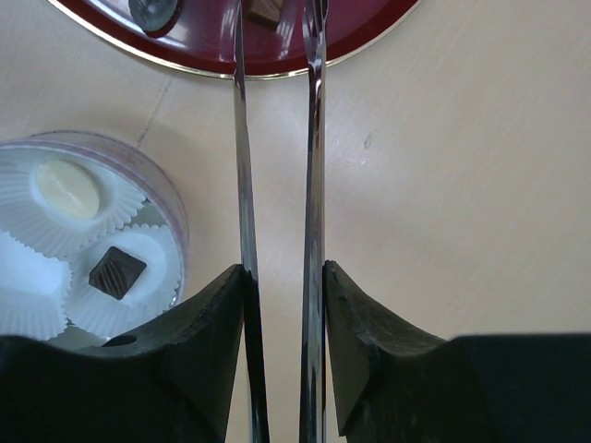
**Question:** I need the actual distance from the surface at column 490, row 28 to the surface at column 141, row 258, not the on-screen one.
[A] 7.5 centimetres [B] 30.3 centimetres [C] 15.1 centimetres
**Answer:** B

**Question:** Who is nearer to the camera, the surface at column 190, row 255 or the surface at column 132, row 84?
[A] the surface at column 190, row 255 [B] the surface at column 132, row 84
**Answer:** B

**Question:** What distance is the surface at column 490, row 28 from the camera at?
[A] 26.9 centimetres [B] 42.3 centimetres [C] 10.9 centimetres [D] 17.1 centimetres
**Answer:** A

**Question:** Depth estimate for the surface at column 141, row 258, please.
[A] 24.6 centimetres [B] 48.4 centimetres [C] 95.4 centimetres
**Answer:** A

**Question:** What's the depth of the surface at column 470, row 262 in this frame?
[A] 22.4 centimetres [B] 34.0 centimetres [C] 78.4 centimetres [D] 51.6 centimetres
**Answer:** B

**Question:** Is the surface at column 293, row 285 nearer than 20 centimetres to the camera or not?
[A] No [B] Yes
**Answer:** A

